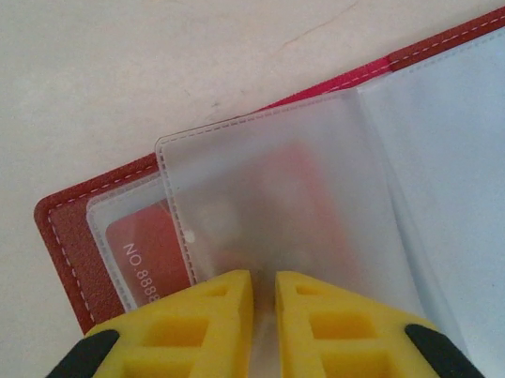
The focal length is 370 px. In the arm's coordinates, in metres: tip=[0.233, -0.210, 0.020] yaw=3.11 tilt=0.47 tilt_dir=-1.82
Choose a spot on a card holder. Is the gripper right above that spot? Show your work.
Card holder: pixel (63, 237)
Going straight down, the gripper lands at: (258, 280)
Gap right in the image ≈ -0.051 m
Gap up in the image ≈ 0.013 m
Image right, in the arm's axes = (cos(yaw), sin(yaw)) = (cos(3.11), sin(3.11)) = (-1.000, 0.032)
Image up, in the arm's axes = (-sin(yaw), cos(yaw)) = (-0.032, -1.000)
Move = gap right · image right + gap up · image up = -0.051 · (-1.000, 0.032) + 0.013 · (-0.032, -1.000) = (0.051, -0.015) m
New position = tip + move = (0.233, -0.210) + (0.051, -0.015) = (0.284, -0.225) m
Distance to move = √(0.051² + (-0.015)²) = 0.053 m
Lined up (within 0.02 m)? 0.053 ≥ 0.02, so no
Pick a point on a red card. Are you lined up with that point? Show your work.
Red card: pixel (138, 243)
Going straight down, the gripper lands at: (258, 280)
Gap right in the image ≈ -0.031 m
Gap up in the image ≈ 0.011 m
Image right, in the arm's axes = (cos(yaw), sin(yaw)) = (cos(3.11), sin(3.11)) = (-1.000, 0.032)
Image up, in the arm's axes = (-sin(yaw), cos(yaw)) = (-0.032, -1.000)
Move = gap right · image right + gap up · image up = -0.031 · (-1.000, 0.032) + 0.011 · (-0.032, -1.000) = (0.031, -0.012) m
New position = tip + move = (0.233, -0.210) + (0.031, -0.012) = (0.264, -0.222) m
Distance to move = √(0.031² + (-0.012)²) = 0.033 m
Lined up (within 0.02 m)? 0.033 ≥ 0.02, so no
